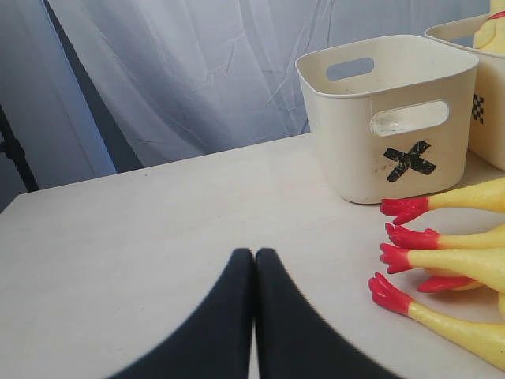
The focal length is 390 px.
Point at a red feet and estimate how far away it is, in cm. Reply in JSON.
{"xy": [405, 209], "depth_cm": 33.7}
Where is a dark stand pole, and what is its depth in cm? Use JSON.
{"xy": [14, 146], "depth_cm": 77.1}
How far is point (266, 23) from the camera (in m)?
0.744
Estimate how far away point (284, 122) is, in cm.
85.0
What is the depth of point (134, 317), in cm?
38.9
